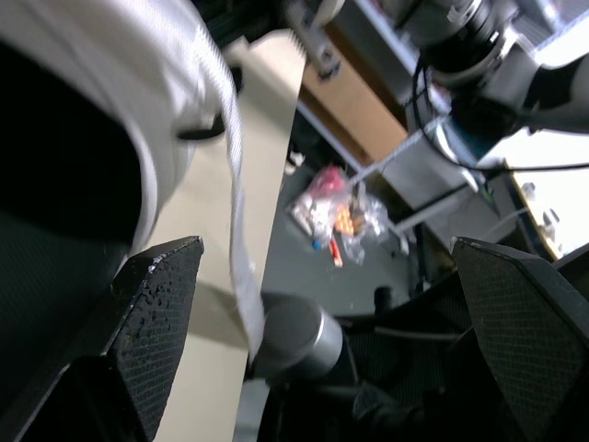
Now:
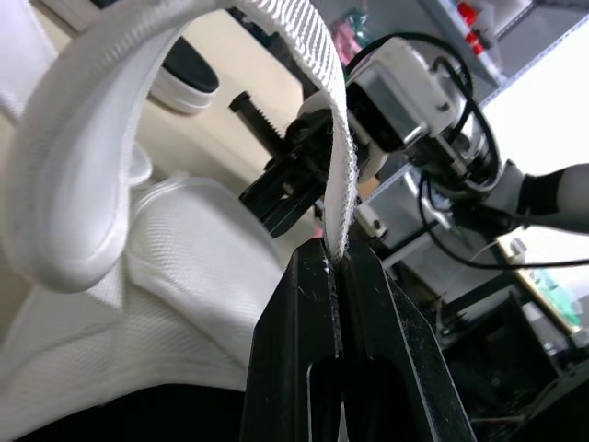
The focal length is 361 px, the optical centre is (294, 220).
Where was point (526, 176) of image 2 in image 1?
[540, 68]
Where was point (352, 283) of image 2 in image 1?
on the gripper
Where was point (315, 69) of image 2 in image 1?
moved
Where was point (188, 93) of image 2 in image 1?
out of view
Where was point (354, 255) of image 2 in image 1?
on the gripper
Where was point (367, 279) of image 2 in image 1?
on the gripper
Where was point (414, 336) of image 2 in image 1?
on the gripper
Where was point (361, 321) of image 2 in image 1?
on the gripper
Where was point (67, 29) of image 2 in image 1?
out of view
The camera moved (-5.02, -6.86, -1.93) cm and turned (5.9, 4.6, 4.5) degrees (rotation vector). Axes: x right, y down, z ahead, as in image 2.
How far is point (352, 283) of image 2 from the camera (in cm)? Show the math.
Match in image 1: it moves with the camera, so can't triangulate
Depth ~ 7.0 cm
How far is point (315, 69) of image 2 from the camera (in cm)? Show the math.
Match in image 1: it moved, so can't triangulate
Depth ~ 6.7 cm
